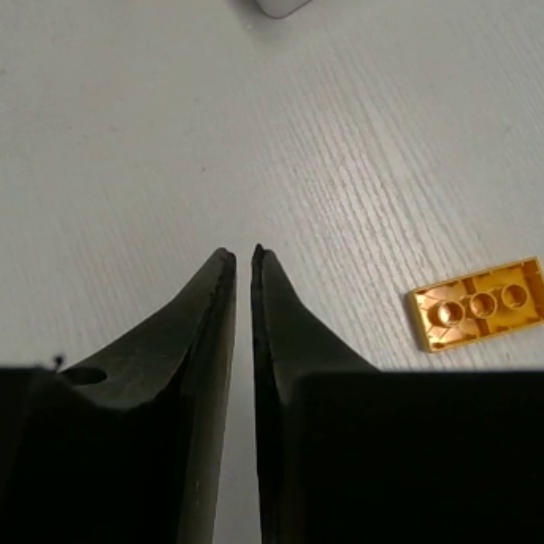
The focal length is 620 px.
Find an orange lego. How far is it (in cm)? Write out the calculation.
Position in the image: (500, 300)
Endpoints: (473, 275), (489, 334)
Span in the image = √((489 - 473)² + (334 - 275)²) = 61 px
True span ≈ 3.0 cm
Distance = focal length · true span / span in the image = 620 · 3.0 / 61 = 30.5 cm
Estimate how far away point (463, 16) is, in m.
0.356
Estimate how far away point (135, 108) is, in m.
0.360
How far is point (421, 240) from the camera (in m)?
0.331
